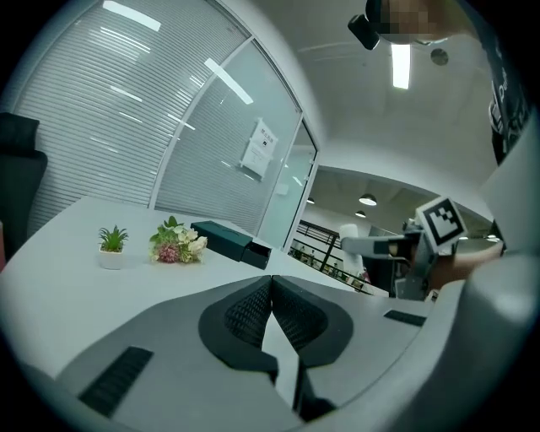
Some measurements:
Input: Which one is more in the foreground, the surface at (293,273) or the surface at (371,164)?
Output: the surface at (293,273)
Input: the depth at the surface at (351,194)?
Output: 165.7 inches
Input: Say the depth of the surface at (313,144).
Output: 82.2 inches
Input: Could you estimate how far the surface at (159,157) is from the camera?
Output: 22.3 inches
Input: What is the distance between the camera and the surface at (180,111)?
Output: 21.6 inches
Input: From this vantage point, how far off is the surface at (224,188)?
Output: 39.5 inches
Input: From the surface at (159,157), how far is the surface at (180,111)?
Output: 12.1 inches
